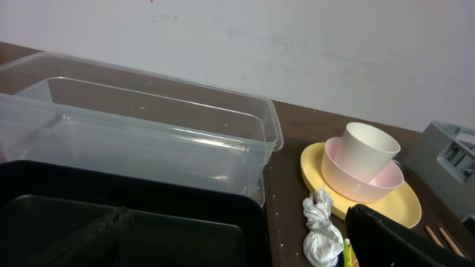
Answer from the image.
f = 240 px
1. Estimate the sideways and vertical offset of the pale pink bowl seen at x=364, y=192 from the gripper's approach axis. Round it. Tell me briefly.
The gripper should go 17cm right and 15cm down.
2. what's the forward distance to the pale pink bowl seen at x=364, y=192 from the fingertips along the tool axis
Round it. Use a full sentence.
Along the gripper's pointing direction, the pale pink bowl seen at x=364, y=192 lies ahead of the fingertips by 20cm.
